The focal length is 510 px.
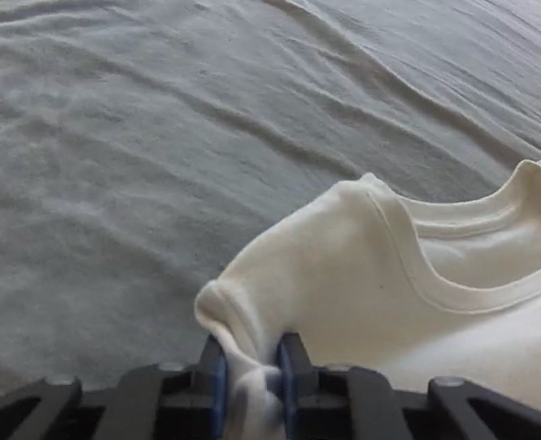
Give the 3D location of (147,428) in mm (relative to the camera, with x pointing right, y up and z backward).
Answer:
(-20, -34, -77)

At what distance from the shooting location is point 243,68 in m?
0.311

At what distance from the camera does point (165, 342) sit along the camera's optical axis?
6.69 inches

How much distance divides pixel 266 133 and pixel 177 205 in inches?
3.15

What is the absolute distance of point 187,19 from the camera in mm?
333

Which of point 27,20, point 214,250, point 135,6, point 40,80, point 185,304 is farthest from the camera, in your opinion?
point 135,6

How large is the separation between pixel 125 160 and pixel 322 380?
151mm

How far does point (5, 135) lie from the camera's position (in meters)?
0.207

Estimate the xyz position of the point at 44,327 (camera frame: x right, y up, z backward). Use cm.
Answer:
(-7.4, -3.6, -15.5)

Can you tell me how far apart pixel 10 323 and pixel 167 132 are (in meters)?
0.127

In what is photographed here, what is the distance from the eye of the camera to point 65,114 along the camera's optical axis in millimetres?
229

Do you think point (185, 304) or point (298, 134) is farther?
point (298, 134)

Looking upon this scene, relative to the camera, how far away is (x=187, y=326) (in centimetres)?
17.8

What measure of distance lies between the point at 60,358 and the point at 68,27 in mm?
216

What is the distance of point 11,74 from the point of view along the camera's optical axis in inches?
9.26

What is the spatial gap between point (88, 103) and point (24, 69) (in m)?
0.045

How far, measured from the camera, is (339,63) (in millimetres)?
358

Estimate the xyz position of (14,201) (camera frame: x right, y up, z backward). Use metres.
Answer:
(-0.101, 0.007, -0.184)

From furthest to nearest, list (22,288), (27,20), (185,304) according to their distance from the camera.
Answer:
1. (27,20)
2. (185,304)
3. (22,288)

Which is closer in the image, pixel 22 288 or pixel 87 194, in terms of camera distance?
pixel 22 288

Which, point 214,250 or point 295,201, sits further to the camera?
point 295,201

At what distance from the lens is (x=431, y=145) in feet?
1.067

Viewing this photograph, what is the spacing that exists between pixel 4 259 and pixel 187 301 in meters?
0.069
